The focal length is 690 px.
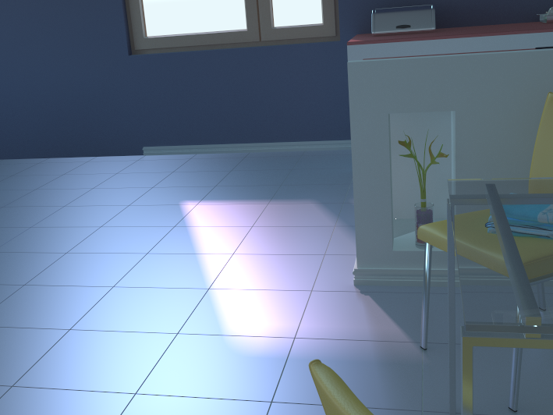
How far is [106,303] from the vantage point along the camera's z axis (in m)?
2.53

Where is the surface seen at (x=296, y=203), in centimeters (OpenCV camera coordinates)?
(10, -2, 354)

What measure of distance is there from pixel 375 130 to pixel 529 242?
1.20 m

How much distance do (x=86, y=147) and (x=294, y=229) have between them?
8.00ft

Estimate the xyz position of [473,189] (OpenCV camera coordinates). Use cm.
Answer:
(43, -4, 153)

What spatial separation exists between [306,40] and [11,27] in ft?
7.00

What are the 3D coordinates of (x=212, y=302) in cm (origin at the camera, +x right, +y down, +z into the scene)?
(-23, 34, 248)

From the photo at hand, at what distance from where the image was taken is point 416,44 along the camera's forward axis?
3776 millimetres

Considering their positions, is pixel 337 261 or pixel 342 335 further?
pixel 337 261

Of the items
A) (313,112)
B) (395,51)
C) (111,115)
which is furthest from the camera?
(111,115)

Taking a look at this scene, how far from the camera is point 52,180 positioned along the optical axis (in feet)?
14.5

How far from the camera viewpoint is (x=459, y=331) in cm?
215

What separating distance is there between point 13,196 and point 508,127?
9.75 ft

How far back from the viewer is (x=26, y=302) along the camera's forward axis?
8.50 ft

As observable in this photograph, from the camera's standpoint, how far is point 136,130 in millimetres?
4908

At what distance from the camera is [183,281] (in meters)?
2.68

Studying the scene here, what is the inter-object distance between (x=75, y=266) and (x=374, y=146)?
1.38 metres

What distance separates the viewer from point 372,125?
2.35 meters

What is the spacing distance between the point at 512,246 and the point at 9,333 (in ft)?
5.85

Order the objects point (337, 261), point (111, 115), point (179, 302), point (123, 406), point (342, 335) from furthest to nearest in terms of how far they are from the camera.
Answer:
point (111, 115) → point (337, 261) → point (179, 302) → point (342, 335) → point (123, 406)

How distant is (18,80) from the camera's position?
16.3 feet

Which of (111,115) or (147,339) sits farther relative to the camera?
(111,115)

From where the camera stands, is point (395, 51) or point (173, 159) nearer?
point (395, 51)
